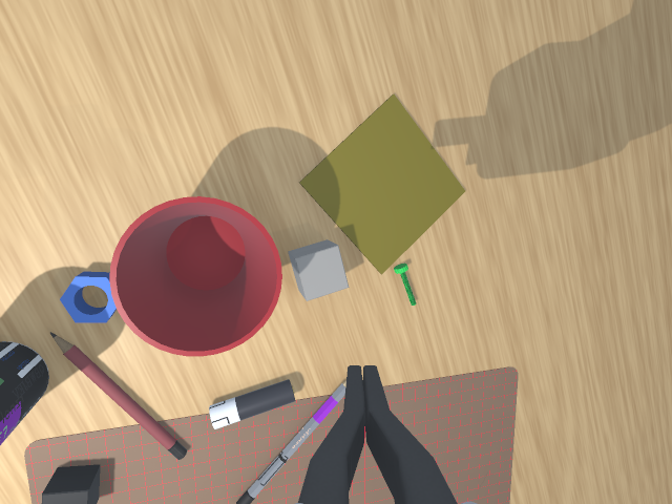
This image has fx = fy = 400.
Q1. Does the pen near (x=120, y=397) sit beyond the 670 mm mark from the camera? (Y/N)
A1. N

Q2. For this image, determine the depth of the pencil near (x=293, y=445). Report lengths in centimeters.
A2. 33.7 cm

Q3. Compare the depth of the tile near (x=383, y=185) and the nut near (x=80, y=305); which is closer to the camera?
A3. The nut

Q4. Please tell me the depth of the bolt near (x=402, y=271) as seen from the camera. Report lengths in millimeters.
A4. 337 mm

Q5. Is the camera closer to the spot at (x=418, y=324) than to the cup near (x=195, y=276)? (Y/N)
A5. N

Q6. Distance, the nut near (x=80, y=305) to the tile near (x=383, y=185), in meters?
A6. 0.239 m

